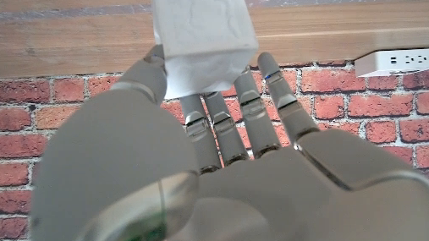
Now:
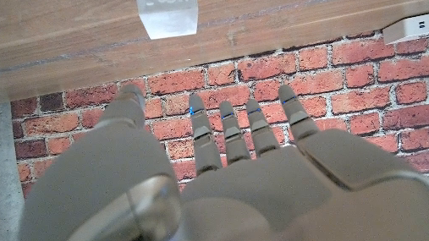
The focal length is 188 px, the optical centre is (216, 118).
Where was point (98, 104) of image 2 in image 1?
[21, 102]
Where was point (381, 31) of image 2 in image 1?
[352, 62]
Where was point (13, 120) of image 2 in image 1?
out of view
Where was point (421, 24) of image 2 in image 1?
[393, 60]
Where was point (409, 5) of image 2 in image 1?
[382, 35]
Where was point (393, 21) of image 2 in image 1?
[366, 53]
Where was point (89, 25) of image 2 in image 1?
out of view
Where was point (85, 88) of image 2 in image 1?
[7, 80]
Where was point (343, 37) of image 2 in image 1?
[314, 63]
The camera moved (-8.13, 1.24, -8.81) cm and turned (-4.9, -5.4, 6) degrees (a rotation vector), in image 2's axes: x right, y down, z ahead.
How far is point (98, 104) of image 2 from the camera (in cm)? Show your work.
In image 1: (21, 102)
Lens distortion: small
Corrected for the turn = (21, 102) rotated by (4.9, 5.4, -6) degrees = (52, 106)
Disparity in x = 52 − 98 = -46 px
Pixels from centre = 52 − 216 = -164 px
Depth = (focal length × move right − pixels from centre × move ahead) ÷ disparity = (188 × (-8.13) − (-164) × (-8.81)) ÷ (-46) = (-1528.44 − 1444.84) ÷ (-46) = -2973.28 ÷ (-46) = 64.6 cm
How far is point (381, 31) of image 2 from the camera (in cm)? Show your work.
In image 1: (352, 62)
Lens distortion: small, but non-square pixels can throw off triangulation
Depth by eye ≈ 55.9 cm
